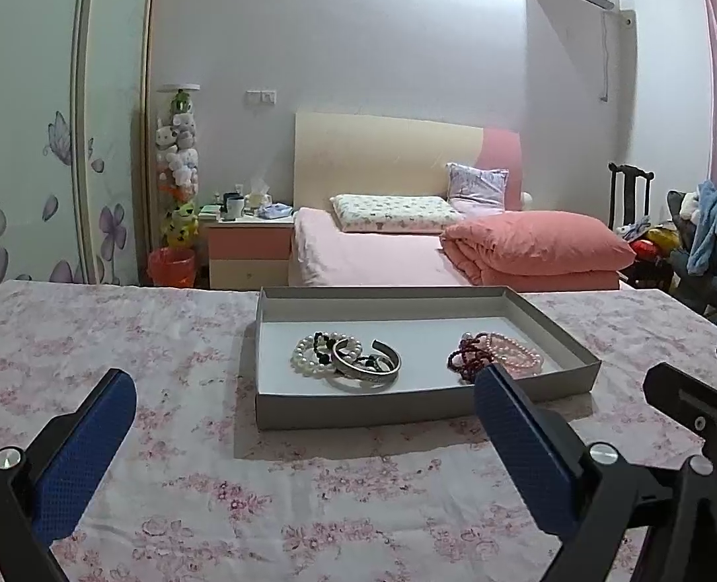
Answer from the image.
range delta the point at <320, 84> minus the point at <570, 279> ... 0.74 meters
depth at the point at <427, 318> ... 0.50 meters
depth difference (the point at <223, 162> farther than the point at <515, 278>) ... 0.81 meters
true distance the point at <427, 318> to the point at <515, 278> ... 1.00 meters
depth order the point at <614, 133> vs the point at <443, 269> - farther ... the point at <614, 133>
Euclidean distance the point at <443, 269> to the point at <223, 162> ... 1.42 meters
